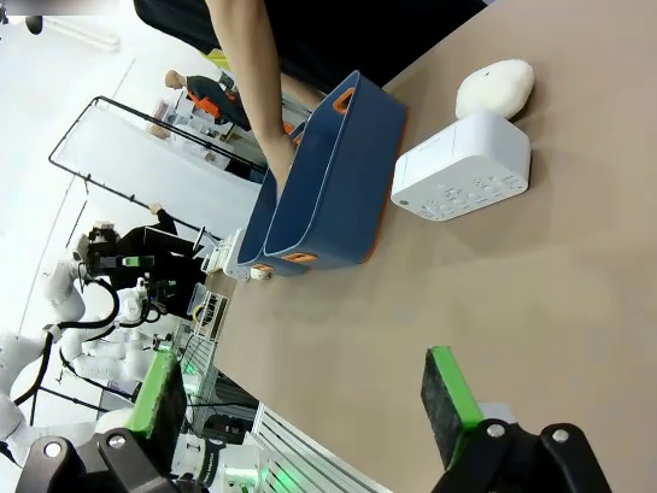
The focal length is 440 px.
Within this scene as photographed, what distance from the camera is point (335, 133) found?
29.80 inches

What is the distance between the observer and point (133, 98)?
14.476 ft

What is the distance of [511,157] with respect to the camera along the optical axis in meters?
0.330

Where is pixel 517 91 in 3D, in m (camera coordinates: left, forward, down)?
(-0.174, 0.359, -0.143)

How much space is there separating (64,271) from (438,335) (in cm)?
100.7

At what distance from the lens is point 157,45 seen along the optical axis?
453.4cm

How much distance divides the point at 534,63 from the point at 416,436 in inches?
15.10

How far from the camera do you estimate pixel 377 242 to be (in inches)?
22.21

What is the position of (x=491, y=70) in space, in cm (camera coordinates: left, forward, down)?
(-15.9, 38.4, -17.2)

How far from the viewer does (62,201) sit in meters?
4.191

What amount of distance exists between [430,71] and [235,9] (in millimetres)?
319

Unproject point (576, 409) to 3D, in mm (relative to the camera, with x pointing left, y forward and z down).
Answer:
(-159, 236, 106)

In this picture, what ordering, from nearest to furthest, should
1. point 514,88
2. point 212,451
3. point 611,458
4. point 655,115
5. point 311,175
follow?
point 611,458 < point 655,115 < point 514,88 < point 311,175 < point 212,451

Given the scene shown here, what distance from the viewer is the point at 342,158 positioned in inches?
21.61

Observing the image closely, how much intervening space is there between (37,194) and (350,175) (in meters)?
4.776

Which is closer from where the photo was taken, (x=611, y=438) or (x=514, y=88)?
(x=611, y=438)

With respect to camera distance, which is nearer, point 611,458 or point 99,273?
point 611,458

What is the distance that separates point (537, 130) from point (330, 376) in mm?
387

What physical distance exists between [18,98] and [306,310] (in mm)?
5056

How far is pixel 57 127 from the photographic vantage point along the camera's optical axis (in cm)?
412.6

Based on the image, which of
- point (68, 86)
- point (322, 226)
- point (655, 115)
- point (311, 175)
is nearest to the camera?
point (655, 115)

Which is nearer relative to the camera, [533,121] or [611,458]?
[611,458]

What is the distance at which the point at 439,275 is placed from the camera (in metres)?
0.423
